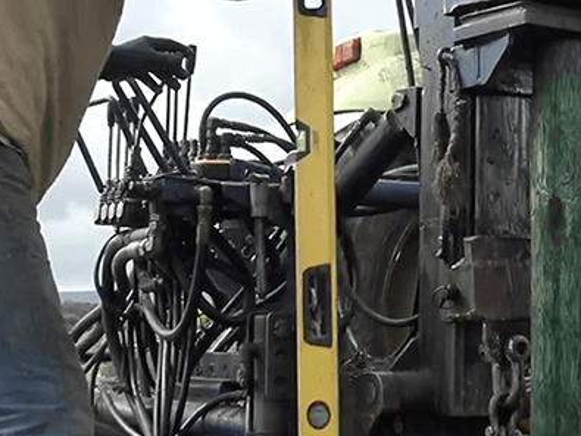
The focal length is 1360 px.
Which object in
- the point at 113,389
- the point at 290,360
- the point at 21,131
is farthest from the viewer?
the point at 113,389

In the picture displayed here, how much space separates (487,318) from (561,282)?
0.20m

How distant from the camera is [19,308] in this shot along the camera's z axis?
215cm

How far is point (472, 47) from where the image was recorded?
255 cm

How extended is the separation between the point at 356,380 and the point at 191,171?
62 cm

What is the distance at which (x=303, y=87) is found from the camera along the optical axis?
103 inches

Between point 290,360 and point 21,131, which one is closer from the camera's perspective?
point 21,131

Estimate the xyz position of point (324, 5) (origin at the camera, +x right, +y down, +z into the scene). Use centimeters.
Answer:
(6, -41, 259)

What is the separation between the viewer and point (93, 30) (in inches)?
93.6

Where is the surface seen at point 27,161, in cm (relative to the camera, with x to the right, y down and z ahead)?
(-44, -9, 229)

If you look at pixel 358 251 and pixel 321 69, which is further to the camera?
pixel 358 251

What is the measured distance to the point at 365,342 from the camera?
12.7ft

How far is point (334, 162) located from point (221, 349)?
0.93 m

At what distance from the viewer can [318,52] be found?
2.61 meters

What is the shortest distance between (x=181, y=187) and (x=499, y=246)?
27.0 inches

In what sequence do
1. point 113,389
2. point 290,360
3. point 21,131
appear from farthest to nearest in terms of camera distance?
point 113,389 > point 290,360 > point 21,131

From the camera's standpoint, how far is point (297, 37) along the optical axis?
260 centimetres

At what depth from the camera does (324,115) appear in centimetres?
261

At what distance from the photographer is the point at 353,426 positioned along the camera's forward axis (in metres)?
2.84

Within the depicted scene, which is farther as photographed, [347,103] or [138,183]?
[347,103]

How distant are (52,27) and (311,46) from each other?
21.0 inches

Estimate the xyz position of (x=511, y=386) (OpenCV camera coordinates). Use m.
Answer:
(0.42, 0.32, 2.56)

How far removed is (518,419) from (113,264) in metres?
1.13
